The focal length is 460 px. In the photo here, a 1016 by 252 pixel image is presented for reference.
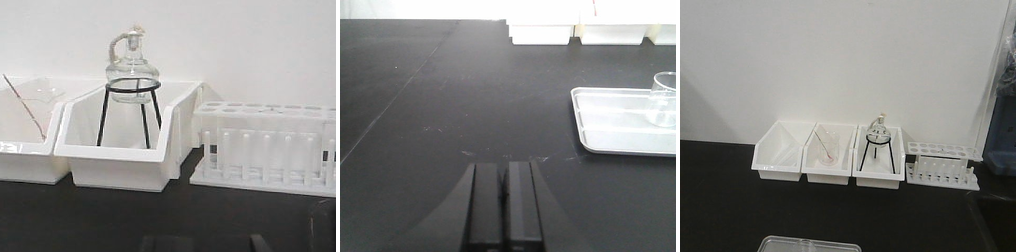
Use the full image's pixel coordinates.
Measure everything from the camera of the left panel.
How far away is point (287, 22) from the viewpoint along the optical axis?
0.740 metres

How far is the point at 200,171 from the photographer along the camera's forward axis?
2.251ft

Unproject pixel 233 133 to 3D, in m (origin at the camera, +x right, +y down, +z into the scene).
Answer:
(0.094, 0.011, 0.655)

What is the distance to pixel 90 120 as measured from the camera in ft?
2.345

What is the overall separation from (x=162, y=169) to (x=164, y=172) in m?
0.015

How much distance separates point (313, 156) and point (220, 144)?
0.132m

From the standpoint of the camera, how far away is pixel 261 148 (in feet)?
2.127

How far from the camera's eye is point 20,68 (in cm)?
90.1

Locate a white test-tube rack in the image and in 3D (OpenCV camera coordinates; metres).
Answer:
(272, 149), at (0.148, 0.033, 0.644)

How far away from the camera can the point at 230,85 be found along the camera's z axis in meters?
0.798

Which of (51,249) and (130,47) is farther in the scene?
(130,47)

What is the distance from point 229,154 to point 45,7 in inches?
16.99

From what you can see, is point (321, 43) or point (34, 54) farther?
point (34, 54)

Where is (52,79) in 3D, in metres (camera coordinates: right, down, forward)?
(-0.212, -0.086, 0.885)

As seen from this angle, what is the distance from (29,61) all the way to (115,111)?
0.797 feet

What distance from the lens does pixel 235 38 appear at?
771 millimetres

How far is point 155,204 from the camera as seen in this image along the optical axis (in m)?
0.608

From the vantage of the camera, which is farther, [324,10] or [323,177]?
[324,10]
